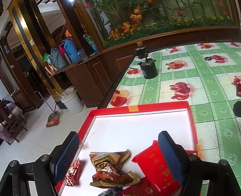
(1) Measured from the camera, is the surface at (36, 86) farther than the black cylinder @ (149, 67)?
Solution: yes
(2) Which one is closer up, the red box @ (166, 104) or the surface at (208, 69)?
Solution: the red box @ (166, 104)
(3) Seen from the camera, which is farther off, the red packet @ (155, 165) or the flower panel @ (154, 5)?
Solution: the flower panel
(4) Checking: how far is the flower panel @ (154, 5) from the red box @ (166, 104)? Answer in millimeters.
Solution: 1279 millimeters
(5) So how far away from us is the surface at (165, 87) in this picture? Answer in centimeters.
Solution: 37.1 centimeters
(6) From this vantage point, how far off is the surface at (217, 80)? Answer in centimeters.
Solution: 29.0 centimeters
